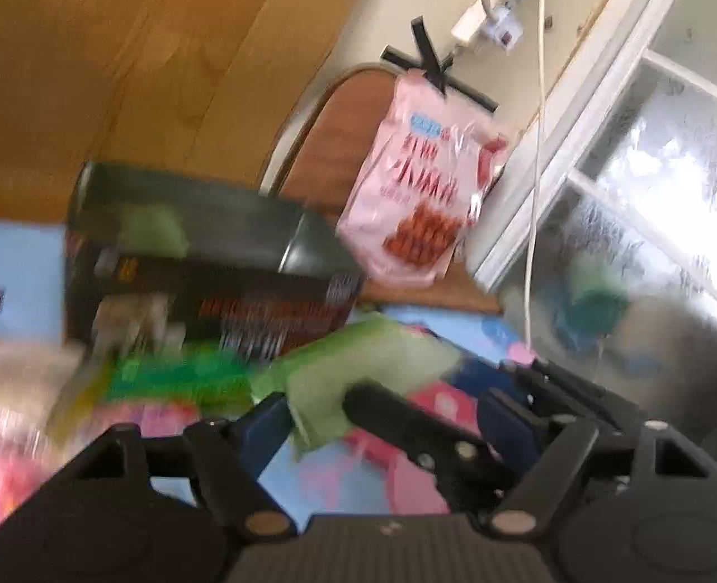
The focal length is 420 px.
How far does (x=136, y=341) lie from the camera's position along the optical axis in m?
0.23

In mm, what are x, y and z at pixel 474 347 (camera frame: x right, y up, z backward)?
(130, -63, -450)

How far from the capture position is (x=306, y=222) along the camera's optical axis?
34.4 cm

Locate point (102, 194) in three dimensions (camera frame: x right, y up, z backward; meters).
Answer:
(-0.185, 0.069, -0.252)

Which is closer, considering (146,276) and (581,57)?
(146,276)

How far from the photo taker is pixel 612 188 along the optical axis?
22.03 inches

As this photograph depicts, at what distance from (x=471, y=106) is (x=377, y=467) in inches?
18.81

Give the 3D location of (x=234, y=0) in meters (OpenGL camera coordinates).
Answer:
(-0.111, 0.248, -0.279)

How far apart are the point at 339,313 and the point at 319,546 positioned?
0.25 m

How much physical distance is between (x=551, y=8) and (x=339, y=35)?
1.187 feet

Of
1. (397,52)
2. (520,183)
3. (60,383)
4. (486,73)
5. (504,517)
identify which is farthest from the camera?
(520,183)

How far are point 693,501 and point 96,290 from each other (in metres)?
0.25

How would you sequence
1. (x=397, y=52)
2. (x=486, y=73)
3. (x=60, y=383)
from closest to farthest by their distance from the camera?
(x=60, y=383) → (x=397, y=52) → (x=486, y=73)

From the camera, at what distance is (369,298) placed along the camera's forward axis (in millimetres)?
426

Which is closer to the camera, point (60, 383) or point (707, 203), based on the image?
point (60, 383)

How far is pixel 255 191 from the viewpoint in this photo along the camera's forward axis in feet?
1.11

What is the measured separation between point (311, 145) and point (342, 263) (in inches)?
7.96

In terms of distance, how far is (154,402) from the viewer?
18.9 centimetres

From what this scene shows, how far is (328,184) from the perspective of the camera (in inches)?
18.51

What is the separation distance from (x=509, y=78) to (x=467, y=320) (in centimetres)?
35.6

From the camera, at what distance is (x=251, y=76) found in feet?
1.13

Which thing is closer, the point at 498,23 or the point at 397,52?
the point at 498,23

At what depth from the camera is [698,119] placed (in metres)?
0.43
